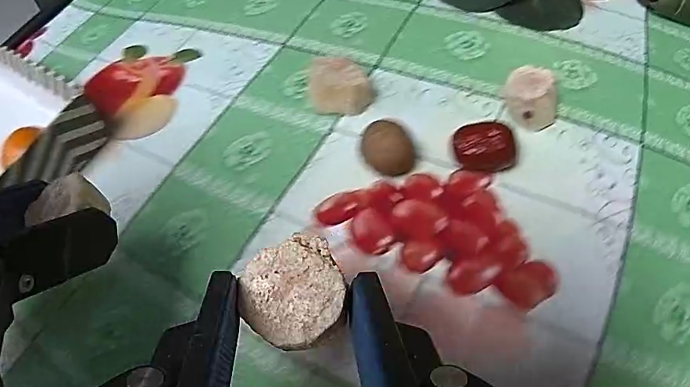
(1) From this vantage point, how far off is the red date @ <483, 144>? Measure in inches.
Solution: 7 inches
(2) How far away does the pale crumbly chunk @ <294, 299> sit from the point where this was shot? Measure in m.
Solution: 0.11 metres
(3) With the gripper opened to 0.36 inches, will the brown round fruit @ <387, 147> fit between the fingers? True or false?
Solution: False
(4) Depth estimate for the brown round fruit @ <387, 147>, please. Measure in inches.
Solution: 7 inches
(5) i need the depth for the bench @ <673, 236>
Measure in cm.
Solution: 14 centimetres
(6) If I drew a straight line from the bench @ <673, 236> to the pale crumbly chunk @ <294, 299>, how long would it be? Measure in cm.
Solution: 15 centimetres
